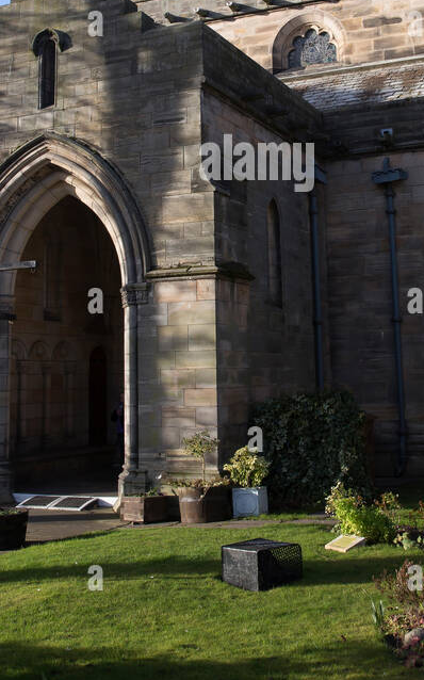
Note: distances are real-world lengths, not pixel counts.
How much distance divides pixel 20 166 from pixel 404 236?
730 centimetres

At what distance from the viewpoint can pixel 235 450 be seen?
13296 millimetres

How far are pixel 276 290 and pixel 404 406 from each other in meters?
3.53

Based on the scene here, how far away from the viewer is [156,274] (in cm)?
1312

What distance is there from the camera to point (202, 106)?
12971mm

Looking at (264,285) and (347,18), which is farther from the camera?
(347,18)

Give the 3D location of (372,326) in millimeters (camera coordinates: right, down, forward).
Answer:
(3065, -268, 17378)

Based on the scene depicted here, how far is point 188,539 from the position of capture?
11039 mm

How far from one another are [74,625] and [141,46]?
8.79 m

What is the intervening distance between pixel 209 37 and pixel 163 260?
3421mm

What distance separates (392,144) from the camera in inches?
674

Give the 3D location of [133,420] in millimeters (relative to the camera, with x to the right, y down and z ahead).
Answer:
(-1119, 1124, 13469)

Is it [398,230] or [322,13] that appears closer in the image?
[398,230]

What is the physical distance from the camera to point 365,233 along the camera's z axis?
1751 centimetres

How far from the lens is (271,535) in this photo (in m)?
11.1

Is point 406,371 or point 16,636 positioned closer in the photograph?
point 16,636

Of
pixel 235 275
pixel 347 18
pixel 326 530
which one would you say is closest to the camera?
pixel 326 530

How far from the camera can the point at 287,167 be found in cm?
1604

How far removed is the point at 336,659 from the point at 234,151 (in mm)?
8999

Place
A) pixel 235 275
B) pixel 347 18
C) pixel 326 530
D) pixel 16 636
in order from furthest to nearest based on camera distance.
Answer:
1. pixel 347 18
2. pixel 235 275
3. pixel 326 530
4. pixel 16 636

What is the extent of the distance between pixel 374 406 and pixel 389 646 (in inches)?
419

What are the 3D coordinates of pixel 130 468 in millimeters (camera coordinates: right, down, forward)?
(-1150, 1790, 13430)

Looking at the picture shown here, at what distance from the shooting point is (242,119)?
47.9 feet
